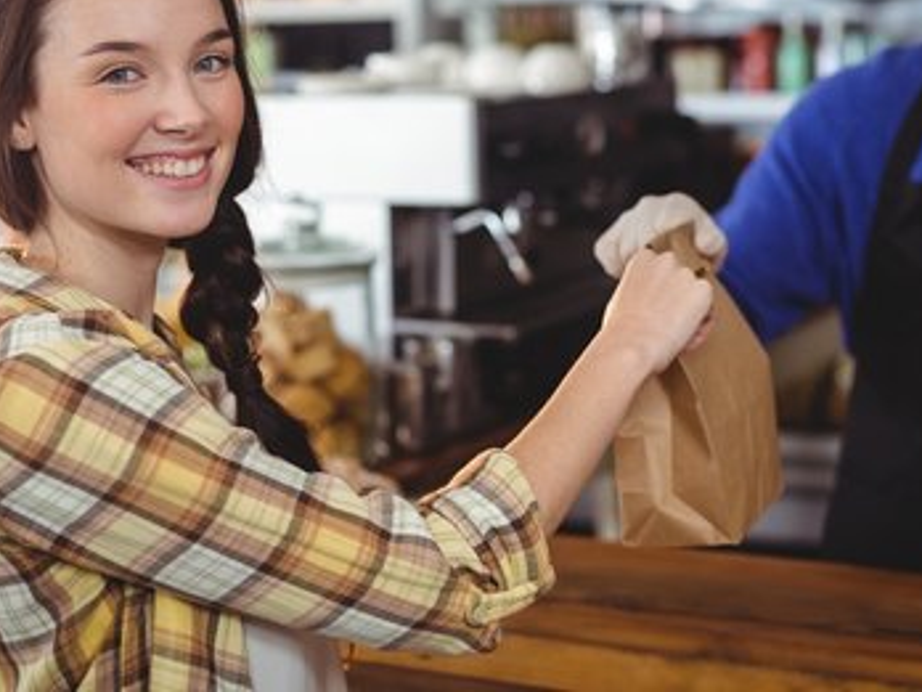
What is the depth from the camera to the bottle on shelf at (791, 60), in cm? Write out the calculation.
Edge pixels: (793, 16), (793, 94)
Real span parallel to the image plane ≈ 25.9 cm
Apparent span = 94 − 16 = 78 px
Focal length ≈ 1820 px
Depth = focal length × real span ÷ apparent span = 1820 × 25.9 ÷ 78 = 604.3 cm
